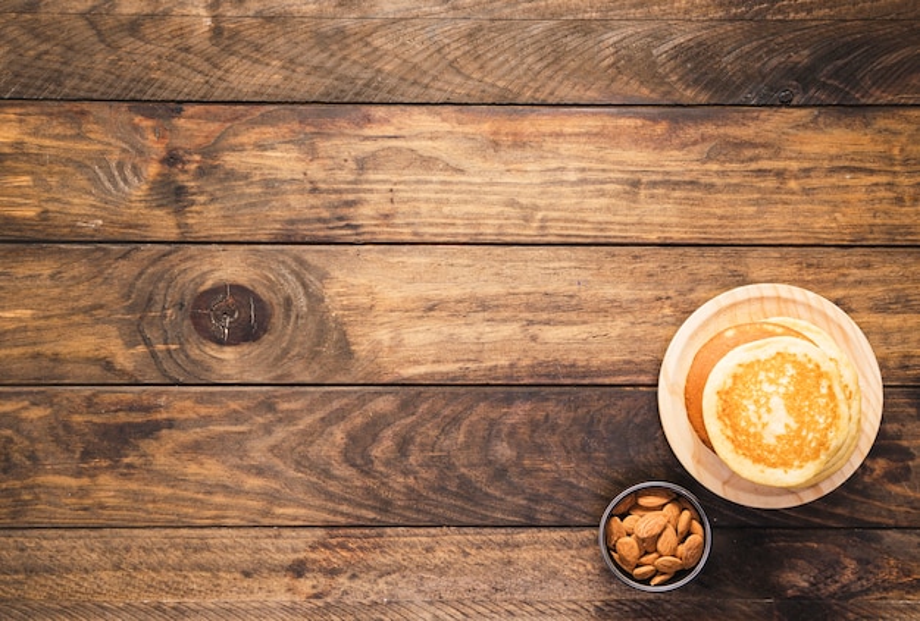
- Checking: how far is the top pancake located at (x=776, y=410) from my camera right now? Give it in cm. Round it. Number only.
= 91
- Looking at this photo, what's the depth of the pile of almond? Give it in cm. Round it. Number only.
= 94
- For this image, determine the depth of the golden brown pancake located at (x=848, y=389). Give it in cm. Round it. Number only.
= 91
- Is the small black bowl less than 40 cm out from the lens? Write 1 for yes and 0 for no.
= 0
